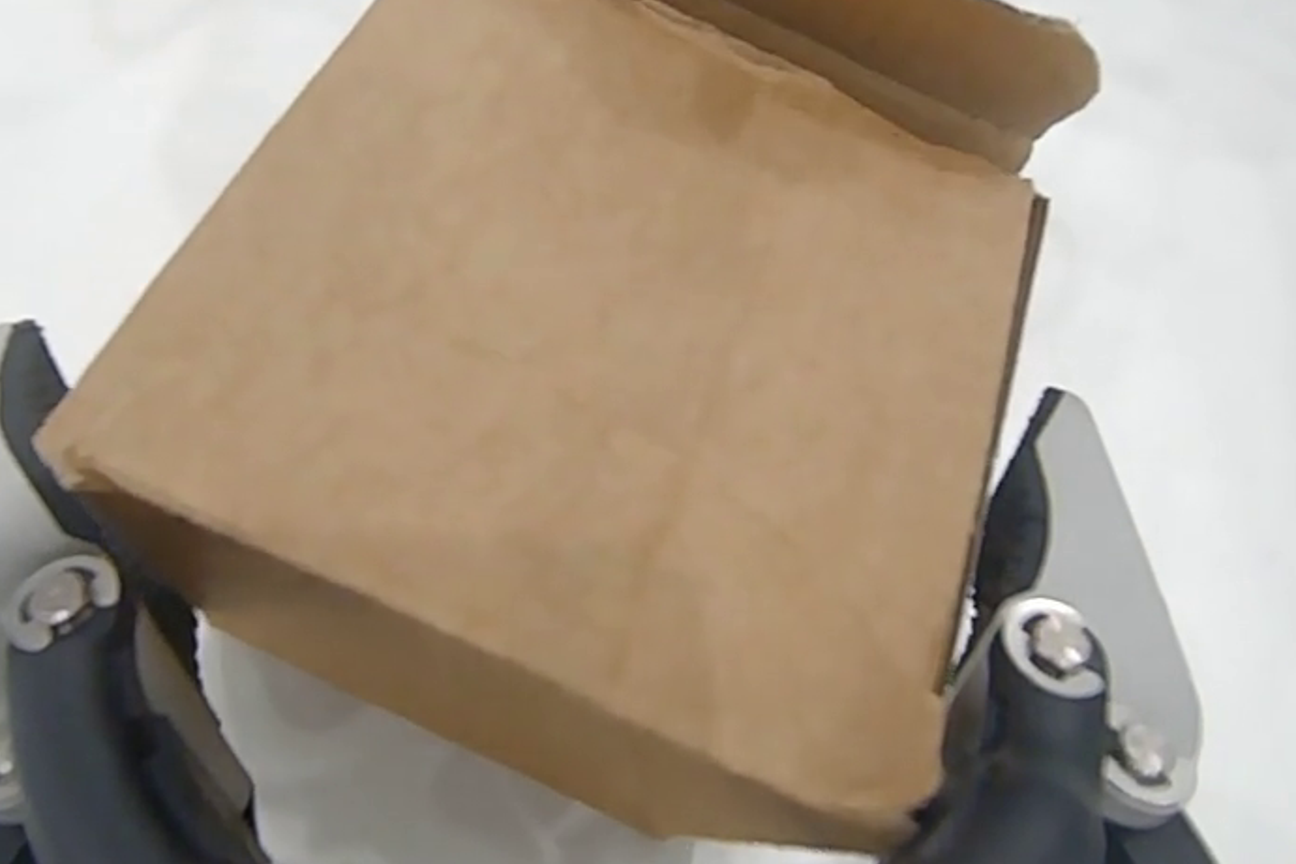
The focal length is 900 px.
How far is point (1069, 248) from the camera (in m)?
0.221
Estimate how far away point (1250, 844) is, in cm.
15.7
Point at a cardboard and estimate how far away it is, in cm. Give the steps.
Position in the image: (565, 394)
Opposite edges: (261, 146), (982, 491)
Apparent span = sqrt((982 - 261)^2 + (491 - 146)^2) = 799 px
Real span ≈ 8.2 cm
Distance = focal length * real span / apparent span = 900 * 8.2 / 799 = 9.2 cm
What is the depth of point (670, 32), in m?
0.111
